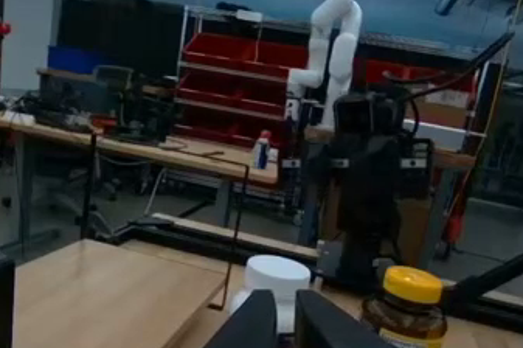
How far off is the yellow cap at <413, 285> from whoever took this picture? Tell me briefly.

40.8 cm.

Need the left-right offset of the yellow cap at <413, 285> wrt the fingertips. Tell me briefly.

12.5 cm to the right.

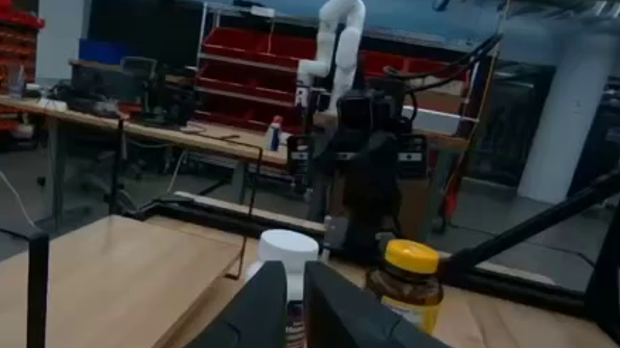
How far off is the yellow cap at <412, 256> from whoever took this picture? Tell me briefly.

40.7 cm.

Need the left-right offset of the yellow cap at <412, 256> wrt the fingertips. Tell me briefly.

12.5 cm to the right.

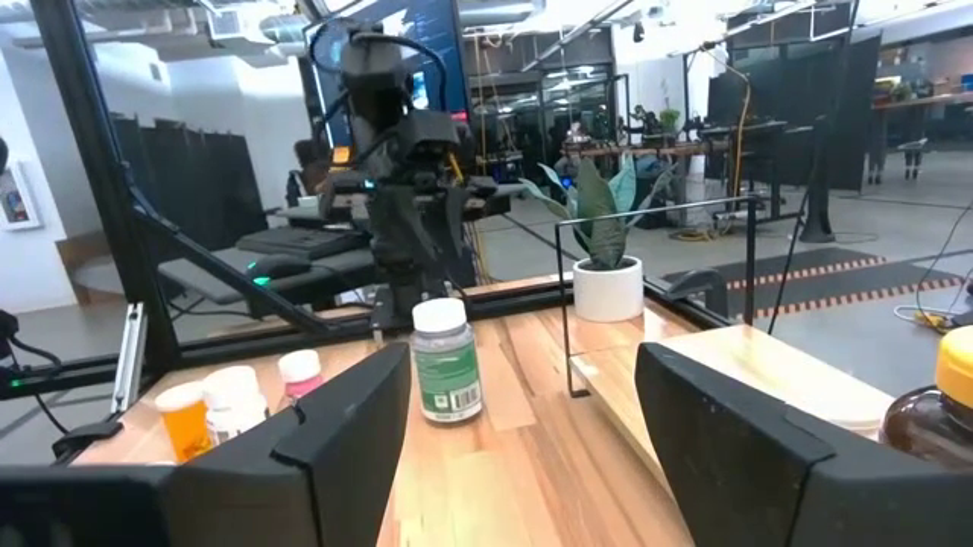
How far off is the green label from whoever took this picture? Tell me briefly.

45.8 cm.

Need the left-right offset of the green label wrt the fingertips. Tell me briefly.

4.5 cm to the left.

